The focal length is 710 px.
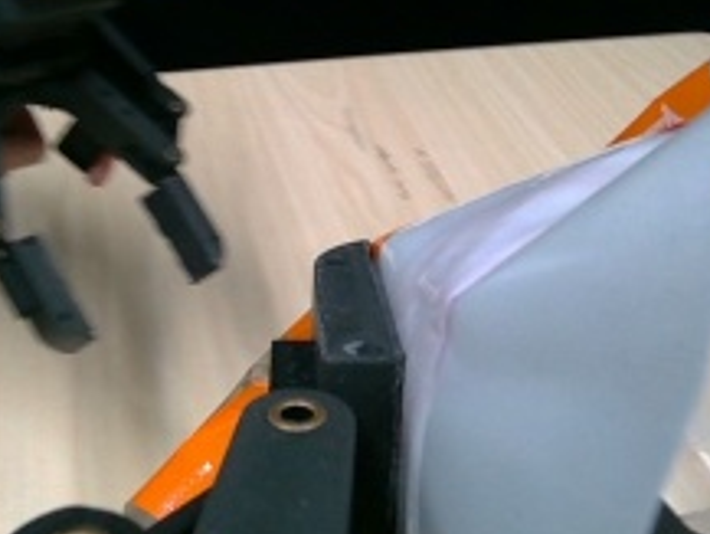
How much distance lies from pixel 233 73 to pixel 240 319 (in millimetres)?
224

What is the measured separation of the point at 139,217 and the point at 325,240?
102 mm

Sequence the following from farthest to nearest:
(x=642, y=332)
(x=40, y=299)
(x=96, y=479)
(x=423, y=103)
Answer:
(x=423, y=103), (x=96, y=479), (x=40, y=299), (x=642, y=332)

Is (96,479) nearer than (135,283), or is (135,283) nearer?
(96,479)

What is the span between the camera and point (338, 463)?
0.065 metres

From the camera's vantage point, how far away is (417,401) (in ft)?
0.250

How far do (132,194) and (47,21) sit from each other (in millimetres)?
170

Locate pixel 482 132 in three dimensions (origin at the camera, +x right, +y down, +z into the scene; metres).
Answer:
(0.082, -0.088, 0.468)

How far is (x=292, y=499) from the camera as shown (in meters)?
0.061

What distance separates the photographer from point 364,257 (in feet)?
0.371

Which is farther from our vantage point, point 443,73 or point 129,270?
point 443,73

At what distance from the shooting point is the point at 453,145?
453mm

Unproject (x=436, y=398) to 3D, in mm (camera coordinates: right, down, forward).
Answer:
(8, 13, 73)

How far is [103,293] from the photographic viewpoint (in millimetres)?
338

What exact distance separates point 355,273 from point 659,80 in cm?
50.9

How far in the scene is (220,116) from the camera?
0.452m

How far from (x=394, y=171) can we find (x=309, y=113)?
79 millimetres

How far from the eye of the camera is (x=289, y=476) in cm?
6.3

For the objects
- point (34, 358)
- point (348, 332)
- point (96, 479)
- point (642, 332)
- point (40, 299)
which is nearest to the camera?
point (642, 332)

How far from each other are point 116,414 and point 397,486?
241 mm

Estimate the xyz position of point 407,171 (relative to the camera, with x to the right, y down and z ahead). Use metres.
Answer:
(0.031, -0.057, 0.431)

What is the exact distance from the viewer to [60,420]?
28.8 centimetres
